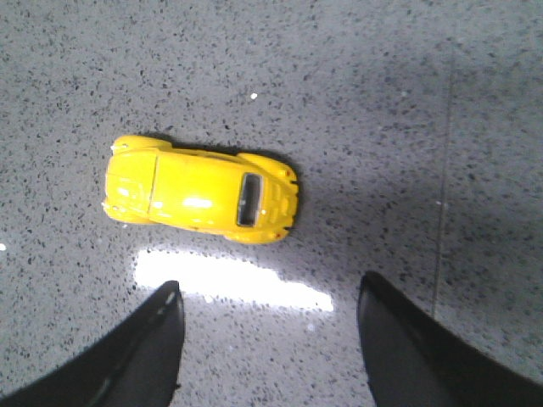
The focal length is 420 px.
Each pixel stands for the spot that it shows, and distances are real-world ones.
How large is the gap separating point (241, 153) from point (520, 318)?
0.539 feet

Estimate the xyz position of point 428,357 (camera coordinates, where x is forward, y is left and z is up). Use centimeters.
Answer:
(7.4, -2.8, -2.9)

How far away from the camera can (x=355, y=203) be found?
226 mm

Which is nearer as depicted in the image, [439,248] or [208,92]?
[439,248]

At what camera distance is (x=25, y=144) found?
10.20 inches

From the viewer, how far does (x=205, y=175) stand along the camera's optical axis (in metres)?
0.207

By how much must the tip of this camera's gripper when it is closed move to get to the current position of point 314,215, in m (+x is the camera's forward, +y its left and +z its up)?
(0.114, -0.022, 0.020)

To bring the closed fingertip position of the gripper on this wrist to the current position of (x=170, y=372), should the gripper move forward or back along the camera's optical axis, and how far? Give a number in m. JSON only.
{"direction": "back", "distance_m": 0.019}

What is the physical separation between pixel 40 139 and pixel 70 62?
5.1 centimetres

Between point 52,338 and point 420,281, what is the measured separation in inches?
8.46

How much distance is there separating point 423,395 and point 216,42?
0.216 metres

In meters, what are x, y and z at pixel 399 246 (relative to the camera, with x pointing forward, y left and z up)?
(0.222, -0.069, -0.028)

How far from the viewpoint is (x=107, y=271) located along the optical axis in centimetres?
24.8

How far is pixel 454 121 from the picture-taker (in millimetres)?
219

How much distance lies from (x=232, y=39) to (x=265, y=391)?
19.8cm

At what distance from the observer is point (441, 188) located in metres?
0.219

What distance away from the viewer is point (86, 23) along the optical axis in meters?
0.255

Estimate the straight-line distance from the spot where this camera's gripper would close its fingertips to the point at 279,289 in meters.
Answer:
0.118

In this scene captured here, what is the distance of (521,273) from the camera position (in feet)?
0.694

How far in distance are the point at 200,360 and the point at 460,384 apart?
196 millimetres

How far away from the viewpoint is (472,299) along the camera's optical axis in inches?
8.47

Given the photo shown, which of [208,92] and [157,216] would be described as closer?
[157,216]

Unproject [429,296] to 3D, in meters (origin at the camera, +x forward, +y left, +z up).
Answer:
(0.218, -0.084, -0.053)

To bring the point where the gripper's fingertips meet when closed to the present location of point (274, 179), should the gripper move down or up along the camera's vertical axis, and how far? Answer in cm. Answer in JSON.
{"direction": "up", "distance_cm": 3.9}
